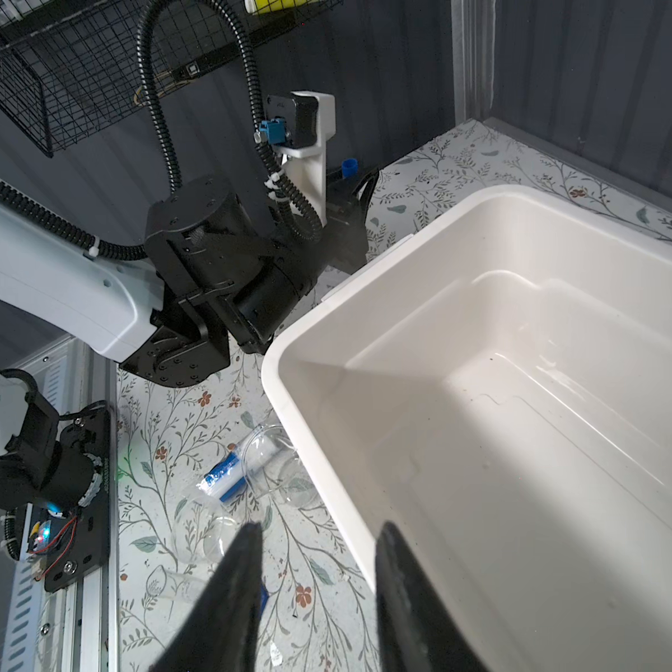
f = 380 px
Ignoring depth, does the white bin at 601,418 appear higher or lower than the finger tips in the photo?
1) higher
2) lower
1
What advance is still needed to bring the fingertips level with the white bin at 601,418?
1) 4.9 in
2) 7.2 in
2
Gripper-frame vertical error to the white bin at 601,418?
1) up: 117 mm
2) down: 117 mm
2
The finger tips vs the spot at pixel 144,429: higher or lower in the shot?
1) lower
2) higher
1
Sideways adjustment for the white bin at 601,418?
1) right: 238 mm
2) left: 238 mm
1
